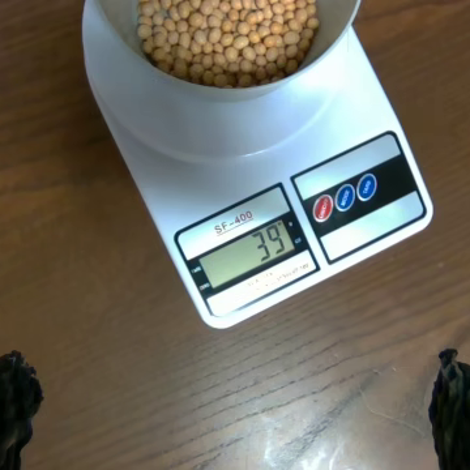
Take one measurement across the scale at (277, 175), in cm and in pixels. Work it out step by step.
Real span ≈ 15.0 cm
Opposite edges: (132, 175), (370, 66)
Span in the image = √((370 - 132)² + (175 - 66)²) = 262 px
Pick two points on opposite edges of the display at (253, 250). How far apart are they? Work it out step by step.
Real span ≈ 5.1 cm
Opposite edges: (206, 273), (287, 234)
Span in the image = √((287 - 206)² + (273 - 234)²) = 90 px
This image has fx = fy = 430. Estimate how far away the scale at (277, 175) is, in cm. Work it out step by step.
Depth = focal length · real span / span in the image = 430 · 15.0 / 262 = 24.6 cm
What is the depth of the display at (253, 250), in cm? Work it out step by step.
Depth = focal length · real span / span in the image = 430 · 5.1 / 90 = 24.4 cm
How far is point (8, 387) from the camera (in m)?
0.088
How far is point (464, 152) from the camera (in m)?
0.271
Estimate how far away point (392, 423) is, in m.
0.259
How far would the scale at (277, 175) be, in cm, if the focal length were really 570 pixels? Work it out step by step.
Depth = focal length · real span / span in the image = 570 · 15.0 / 262 = 32.6 cm
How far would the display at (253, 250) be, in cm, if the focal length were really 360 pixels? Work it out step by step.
Depth = focal length · real span / span in the image = 360 · 5.1 / 90 = 20.4 cm
